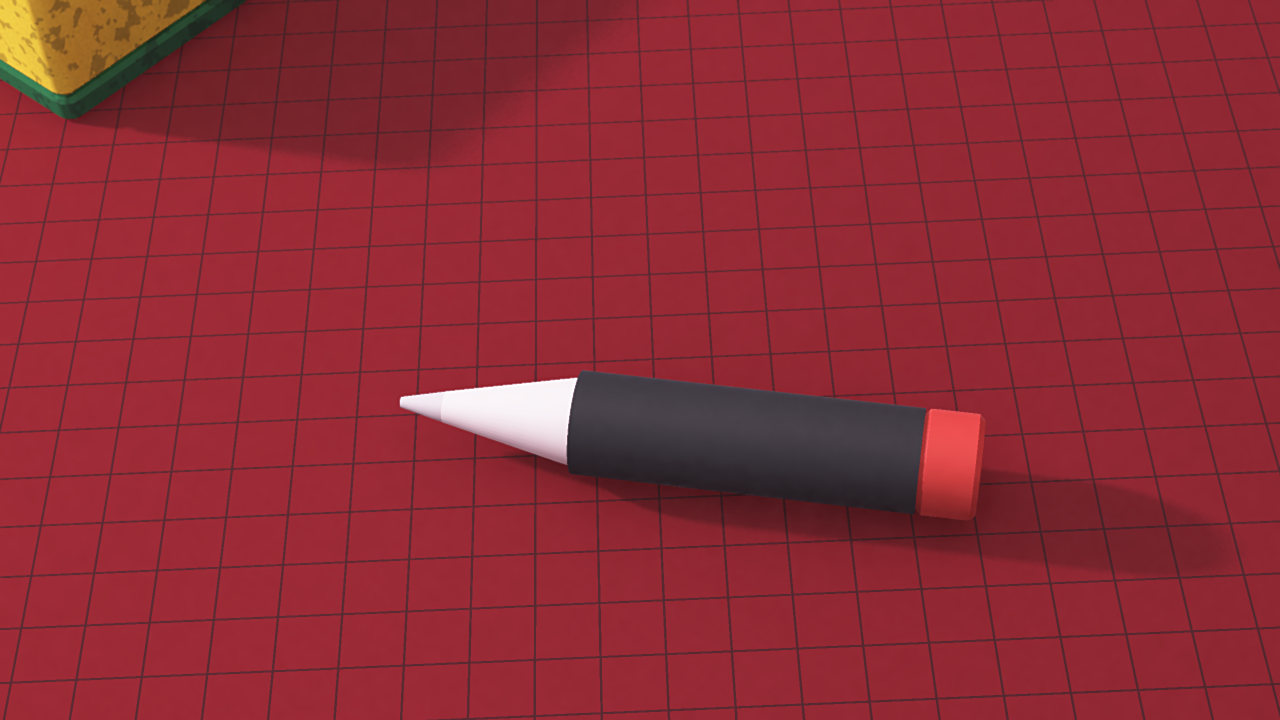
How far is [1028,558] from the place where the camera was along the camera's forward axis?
37.9 cm

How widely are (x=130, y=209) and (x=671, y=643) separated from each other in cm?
15.3

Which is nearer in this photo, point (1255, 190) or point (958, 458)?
point (958, 458)

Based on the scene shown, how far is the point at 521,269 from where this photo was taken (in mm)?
429

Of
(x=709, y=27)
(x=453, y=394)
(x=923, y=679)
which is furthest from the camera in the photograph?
(x=709, y=27)

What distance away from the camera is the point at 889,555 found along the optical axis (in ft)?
1.249

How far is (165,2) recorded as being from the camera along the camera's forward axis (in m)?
0.466

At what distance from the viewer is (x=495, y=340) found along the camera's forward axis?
1.369 feet

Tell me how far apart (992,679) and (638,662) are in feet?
0.193

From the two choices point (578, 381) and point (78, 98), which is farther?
point (78, 98)

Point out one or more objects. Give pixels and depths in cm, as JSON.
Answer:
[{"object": "marker", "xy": [733, 439], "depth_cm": 37.8}]

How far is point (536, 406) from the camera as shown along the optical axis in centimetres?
38.5

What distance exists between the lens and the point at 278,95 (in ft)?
1.528

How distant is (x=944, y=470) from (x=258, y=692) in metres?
0.121

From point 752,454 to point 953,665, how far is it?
4.9 cm

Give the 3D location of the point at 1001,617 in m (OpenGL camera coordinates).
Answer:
(0.061, -0.044, -0.371)

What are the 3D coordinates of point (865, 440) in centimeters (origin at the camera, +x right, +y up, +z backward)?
(3.9, -1.4, -37.5)

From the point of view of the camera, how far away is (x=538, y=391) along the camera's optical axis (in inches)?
15.25
